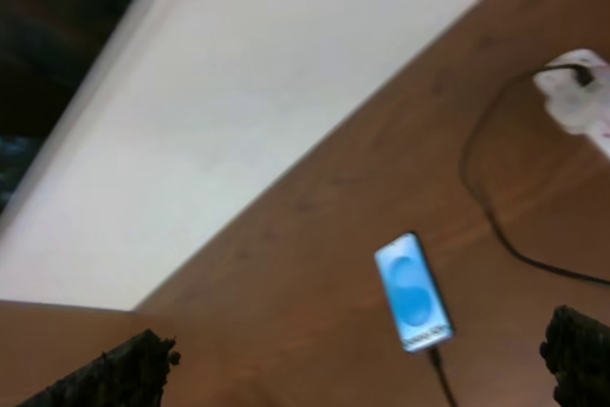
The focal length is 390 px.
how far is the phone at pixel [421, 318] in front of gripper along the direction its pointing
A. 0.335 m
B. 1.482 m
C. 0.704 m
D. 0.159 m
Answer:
A
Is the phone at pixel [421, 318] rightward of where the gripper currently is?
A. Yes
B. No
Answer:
A
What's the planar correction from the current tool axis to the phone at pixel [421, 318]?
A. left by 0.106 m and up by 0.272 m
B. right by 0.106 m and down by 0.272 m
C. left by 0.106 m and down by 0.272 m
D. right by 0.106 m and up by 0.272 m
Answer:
B
